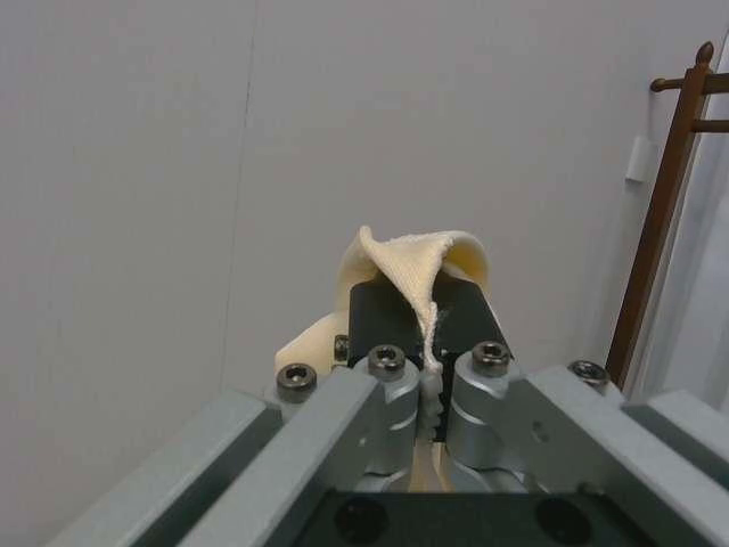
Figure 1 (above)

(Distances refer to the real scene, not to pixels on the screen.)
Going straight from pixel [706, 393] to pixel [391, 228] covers 109.7 cm.
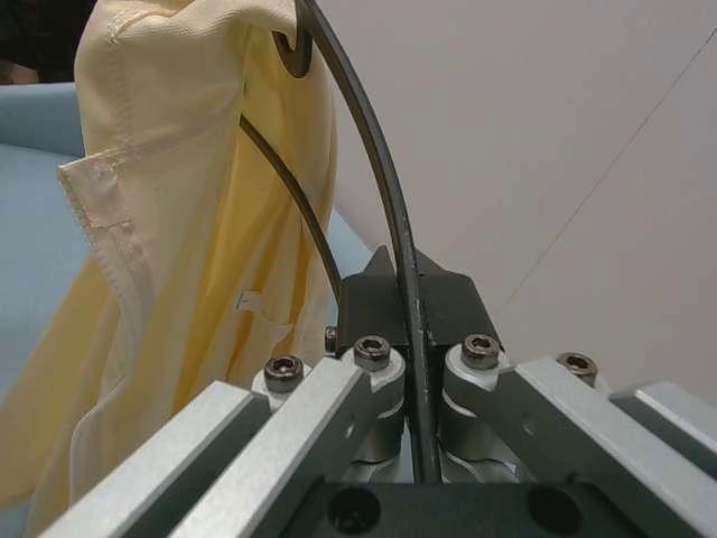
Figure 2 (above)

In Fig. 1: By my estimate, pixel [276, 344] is 53.0 cm from the camera.
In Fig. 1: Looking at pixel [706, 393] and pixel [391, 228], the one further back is pixel [706, 393].
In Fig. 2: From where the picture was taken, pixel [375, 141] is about 16.0 cm away.
